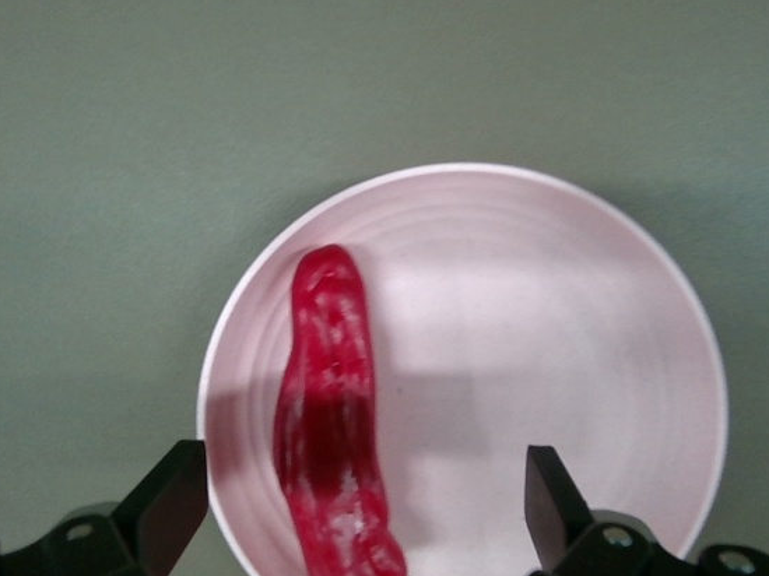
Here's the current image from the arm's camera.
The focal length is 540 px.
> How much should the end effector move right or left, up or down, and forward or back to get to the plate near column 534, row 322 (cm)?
About 6.5 centimetres to the right, 3.6 centimetres up and 6.2 centimetres forward.
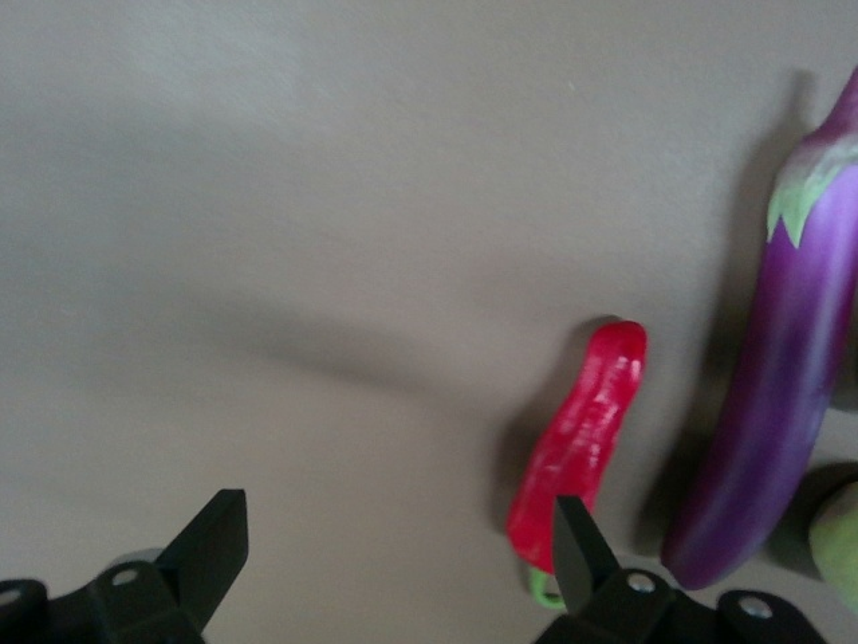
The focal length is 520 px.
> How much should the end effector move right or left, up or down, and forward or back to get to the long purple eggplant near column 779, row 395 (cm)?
About 16.4 centimetres to the right, 2.6 centimetres up and 6.8 centimetres forward.
